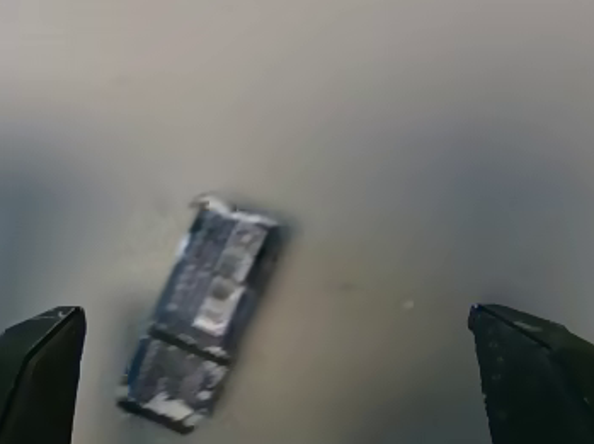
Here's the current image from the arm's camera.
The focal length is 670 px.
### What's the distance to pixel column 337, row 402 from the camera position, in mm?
About 130 mm.

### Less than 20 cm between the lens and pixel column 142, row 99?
yep

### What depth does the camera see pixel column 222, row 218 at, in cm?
Around 13.3 cm.

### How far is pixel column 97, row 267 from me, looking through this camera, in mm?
139 mm, roughly.

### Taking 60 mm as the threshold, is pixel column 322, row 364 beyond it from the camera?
yep

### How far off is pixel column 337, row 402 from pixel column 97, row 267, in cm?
That's roughly 5.7 cm.

